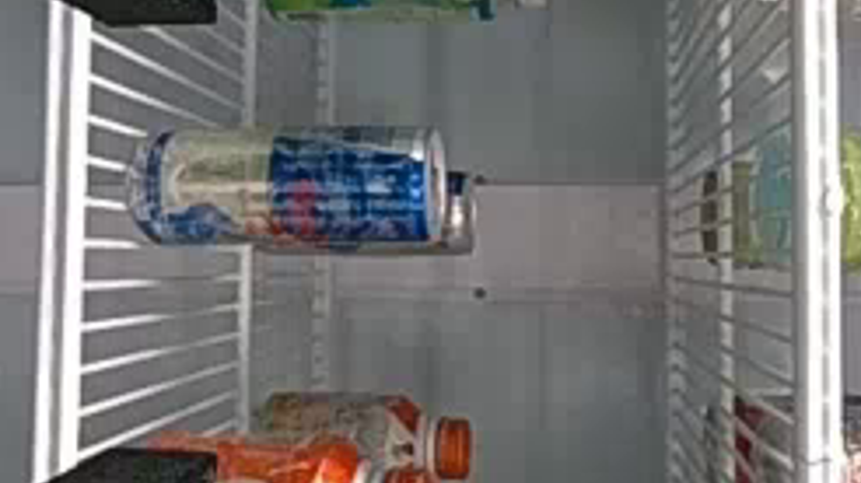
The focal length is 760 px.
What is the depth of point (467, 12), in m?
0.479
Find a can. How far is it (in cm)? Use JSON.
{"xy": [295, 187], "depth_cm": 32.6}
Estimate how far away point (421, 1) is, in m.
0.474
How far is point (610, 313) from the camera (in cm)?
60.8
